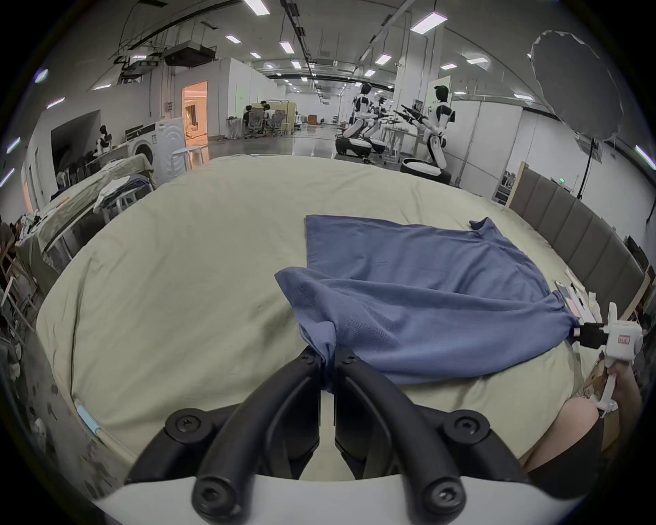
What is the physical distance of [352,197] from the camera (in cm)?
51.2

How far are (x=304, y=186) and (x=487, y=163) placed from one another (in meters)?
3.319

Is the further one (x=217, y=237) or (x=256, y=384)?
(x=217, y=237)

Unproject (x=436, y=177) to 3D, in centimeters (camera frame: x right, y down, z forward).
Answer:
(147.3, -116.5, 221.5)

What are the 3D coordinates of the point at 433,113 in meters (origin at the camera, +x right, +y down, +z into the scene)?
(1.405, -2.007, 1.825)

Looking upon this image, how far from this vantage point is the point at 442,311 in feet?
0.710

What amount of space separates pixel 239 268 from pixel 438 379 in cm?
27.9

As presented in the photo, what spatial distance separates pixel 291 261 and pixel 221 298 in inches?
4.48

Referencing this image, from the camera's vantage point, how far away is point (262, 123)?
5218mm

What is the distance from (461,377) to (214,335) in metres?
0.269

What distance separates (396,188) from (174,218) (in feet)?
2.271

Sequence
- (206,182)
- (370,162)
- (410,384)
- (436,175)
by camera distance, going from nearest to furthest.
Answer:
(410,384) < (206,182) < (436,175) < (370,162)

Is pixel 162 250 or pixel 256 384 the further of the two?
pixel 162 250

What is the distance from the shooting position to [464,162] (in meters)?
2.661

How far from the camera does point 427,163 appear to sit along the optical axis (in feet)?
7.683

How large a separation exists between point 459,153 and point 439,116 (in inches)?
60.84

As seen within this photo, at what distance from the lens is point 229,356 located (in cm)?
16.2

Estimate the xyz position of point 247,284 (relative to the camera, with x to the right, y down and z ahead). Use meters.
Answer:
(-0.105, 0.027, 0.238)

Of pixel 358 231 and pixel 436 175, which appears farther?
pixel 436 175

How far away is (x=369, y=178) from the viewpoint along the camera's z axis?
70.5 centimetres

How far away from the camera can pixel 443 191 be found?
78.8cm

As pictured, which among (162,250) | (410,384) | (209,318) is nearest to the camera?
(410,384)

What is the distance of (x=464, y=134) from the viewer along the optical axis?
2523 millimetres
